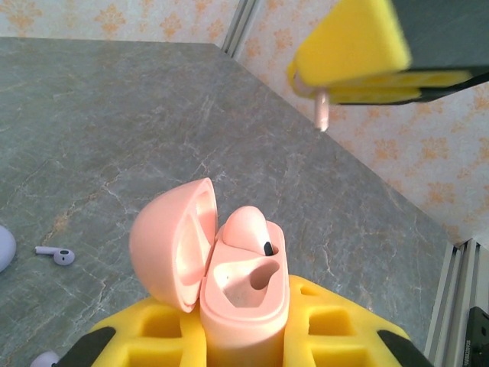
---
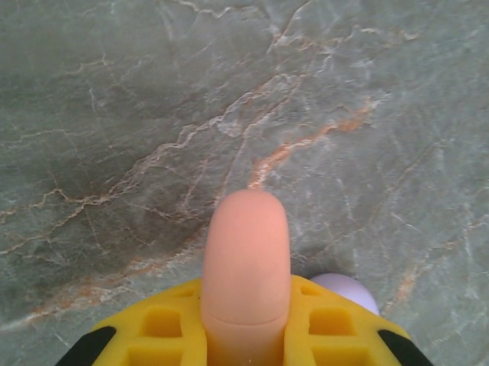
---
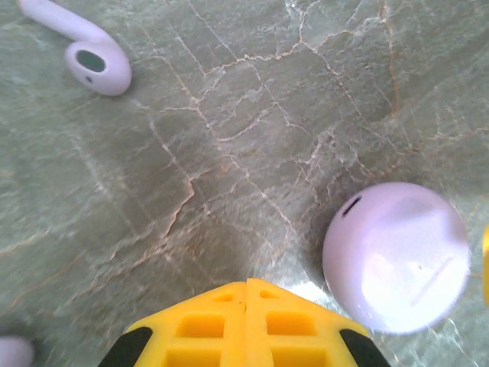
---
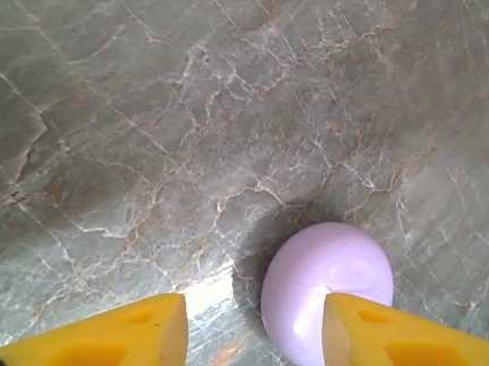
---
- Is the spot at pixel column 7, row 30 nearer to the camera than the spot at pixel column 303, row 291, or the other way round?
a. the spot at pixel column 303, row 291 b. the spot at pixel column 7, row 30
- b
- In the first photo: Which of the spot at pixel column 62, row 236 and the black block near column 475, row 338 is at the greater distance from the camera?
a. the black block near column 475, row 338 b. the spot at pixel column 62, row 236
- a
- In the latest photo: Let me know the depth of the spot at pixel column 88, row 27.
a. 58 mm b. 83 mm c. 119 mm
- c
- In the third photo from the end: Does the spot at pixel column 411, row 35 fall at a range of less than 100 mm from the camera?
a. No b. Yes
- a
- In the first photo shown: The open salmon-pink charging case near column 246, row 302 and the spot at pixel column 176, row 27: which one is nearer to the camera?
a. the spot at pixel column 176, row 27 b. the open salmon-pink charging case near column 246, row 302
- b
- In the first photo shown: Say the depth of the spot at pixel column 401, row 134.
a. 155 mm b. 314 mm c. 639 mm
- c
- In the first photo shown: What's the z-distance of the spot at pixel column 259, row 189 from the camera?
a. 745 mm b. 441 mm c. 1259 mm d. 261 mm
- b
